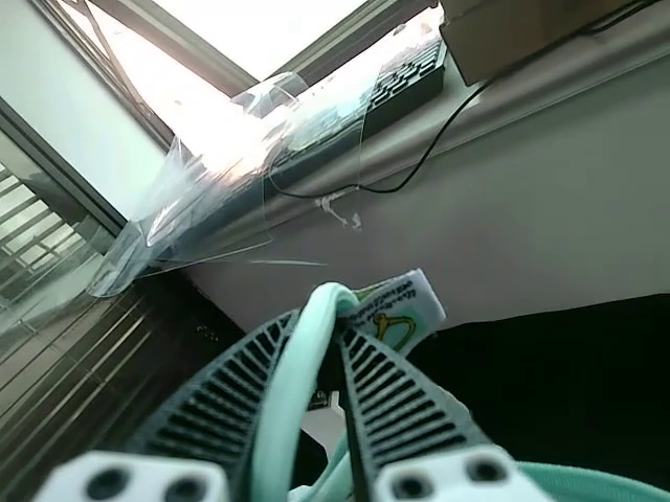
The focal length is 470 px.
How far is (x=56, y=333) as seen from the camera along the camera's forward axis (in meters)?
0.619

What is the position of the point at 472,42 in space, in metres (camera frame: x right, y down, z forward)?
(0.090, -0.147, 0.335)

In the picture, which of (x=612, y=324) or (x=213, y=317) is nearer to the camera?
(x=612, y=324)

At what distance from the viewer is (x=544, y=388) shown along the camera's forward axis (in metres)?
0.464

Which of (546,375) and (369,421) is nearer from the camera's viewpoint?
(369,421)

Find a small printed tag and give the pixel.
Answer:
(398, 309)

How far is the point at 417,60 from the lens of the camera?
1.493ft

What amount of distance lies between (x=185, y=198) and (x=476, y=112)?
0.376 meters

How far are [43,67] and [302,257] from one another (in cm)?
45.5

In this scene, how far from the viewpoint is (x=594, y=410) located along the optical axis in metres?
0.419

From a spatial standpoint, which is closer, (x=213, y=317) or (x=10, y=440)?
(x=10, y=440)

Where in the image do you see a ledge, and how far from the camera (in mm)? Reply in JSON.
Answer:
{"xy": [403, 77], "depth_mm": 432}

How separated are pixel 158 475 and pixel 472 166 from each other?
389 millimetres

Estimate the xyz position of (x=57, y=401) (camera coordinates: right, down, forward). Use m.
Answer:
(-0.367, 0.191, 0.601)

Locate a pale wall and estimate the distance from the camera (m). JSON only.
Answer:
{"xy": [544, 220], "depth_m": 0.438}

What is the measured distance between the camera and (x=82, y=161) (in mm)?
665

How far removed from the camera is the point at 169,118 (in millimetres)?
752

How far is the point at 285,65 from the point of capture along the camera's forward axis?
834 millimetres

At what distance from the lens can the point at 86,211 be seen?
66.1 centimetres

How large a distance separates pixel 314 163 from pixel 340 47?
1.329 feet
